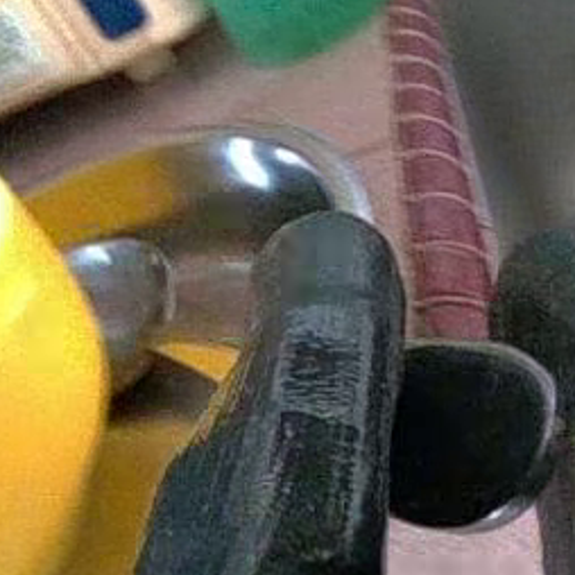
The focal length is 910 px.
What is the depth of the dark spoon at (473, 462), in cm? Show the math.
Real size ≈ 1.8 cm
Edge pixels: (471, 531), (479, 341)
Apparent size = √((479 - 471)² + (531 - 341)²) = 190 px
Distance from the camera = focal length · real size / apparent size = 910 · 1.8 / 190 = 8.6 cm
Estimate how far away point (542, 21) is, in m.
0.376
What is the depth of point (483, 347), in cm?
8.5
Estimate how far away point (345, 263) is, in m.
0.086
